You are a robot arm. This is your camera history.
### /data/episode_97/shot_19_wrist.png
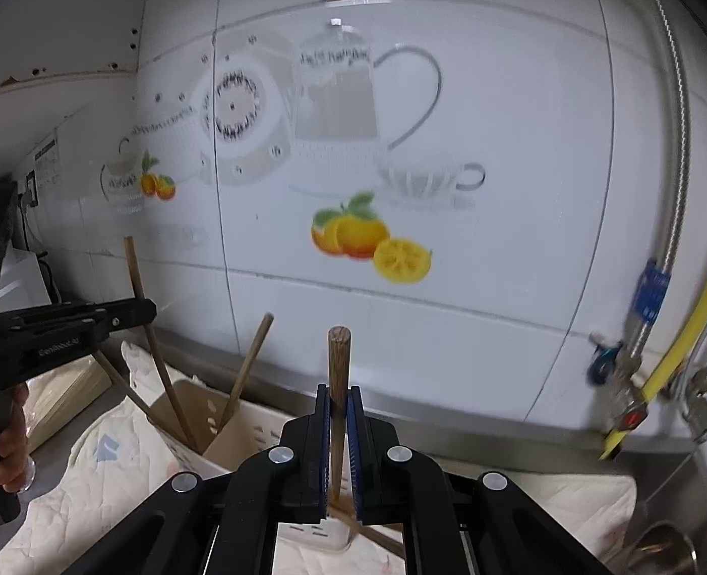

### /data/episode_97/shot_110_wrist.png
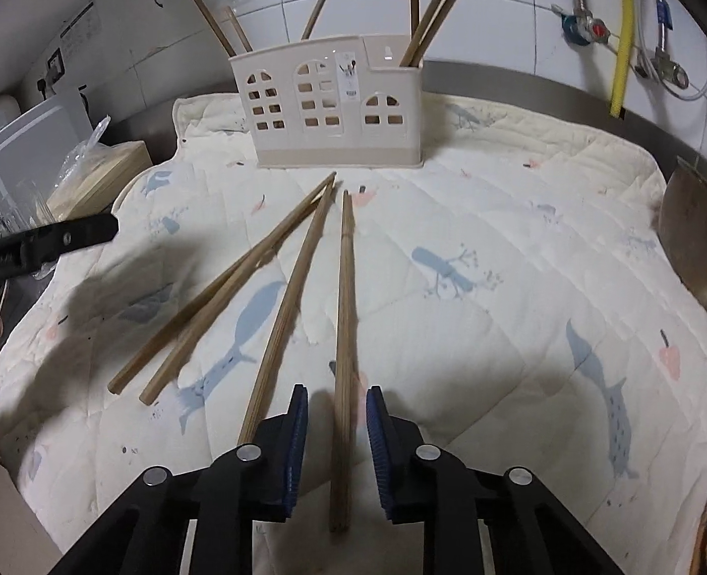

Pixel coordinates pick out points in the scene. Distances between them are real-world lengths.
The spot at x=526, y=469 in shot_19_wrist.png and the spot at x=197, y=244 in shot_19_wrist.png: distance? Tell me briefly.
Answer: About 432 millimetres apart.
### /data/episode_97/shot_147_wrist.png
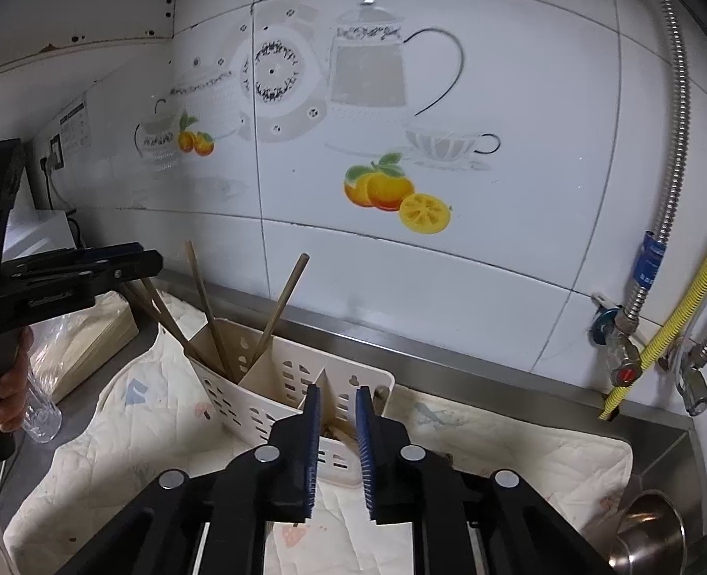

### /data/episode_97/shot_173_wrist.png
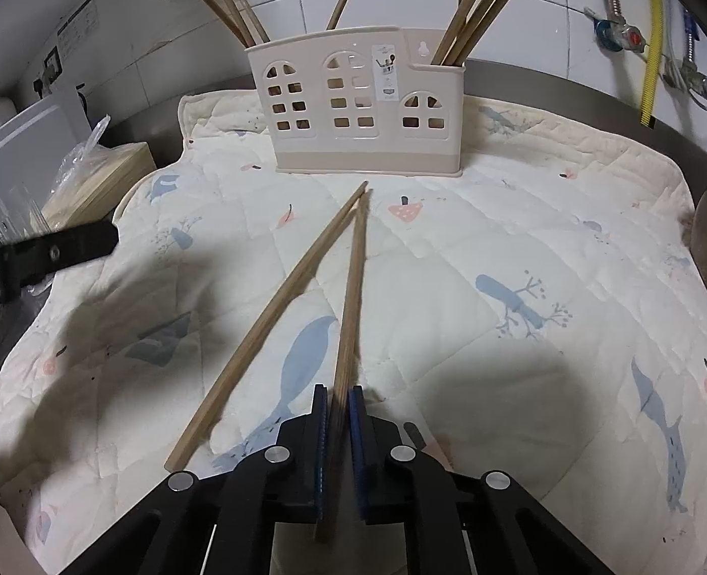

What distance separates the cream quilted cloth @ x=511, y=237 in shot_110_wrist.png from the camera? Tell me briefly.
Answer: Close to 209 millimetres.
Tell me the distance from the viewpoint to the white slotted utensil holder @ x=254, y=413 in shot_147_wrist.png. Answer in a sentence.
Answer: The depth is 253 millimetres.
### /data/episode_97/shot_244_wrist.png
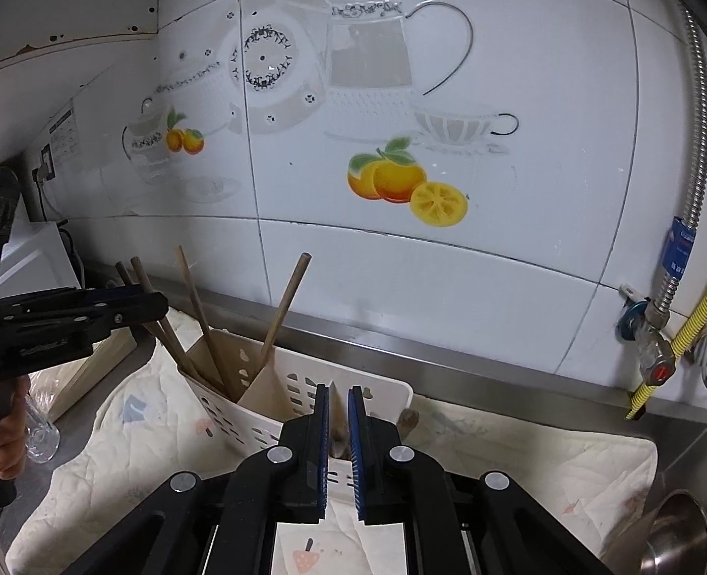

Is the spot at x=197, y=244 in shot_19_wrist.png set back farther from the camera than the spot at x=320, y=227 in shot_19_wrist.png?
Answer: Yes
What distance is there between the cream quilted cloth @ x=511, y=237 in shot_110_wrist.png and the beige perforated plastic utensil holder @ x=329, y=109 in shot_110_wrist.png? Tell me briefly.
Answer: 203 millimetres
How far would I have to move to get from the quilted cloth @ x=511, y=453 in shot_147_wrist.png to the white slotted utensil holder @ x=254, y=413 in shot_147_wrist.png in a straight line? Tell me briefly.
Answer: Somewhere around 298 millimetres.
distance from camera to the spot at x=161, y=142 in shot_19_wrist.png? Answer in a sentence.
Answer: It's about 259 millimetres away.
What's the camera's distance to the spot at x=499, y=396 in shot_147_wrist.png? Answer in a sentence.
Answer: The depth is 300 millimetres.
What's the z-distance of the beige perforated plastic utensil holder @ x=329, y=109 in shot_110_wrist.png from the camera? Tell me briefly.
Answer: Estimated at 270 millimetres.
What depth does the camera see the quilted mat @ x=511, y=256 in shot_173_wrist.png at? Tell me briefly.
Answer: Depth: 183 millimetres.
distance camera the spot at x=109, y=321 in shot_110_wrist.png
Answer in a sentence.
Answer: The camera is 179 millimetres from the spot at x=109, y=321 in shot_110_wrist.png.
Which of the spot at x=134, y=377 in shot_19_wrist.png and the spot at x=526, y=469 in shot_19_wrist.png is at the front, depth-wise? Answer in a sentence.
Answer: The spot at x=526, y=469 in shot_19_wrist.png is nearer the lens.
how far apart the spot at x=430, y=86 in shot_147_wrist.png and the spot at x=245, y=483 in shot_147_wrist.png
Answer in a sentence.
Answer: It's about 269 millimetres.
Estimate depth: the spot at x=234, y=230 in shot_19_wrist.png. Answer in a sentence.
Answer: It's roughly 279 millimetres from the lens.
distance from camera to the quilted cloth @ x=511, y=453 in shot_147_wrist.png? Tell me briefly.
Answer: Somewhere near 300 millimetres.
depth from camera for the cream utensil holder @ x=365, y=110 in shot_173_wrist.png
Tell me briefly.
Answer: 240 millimetres.
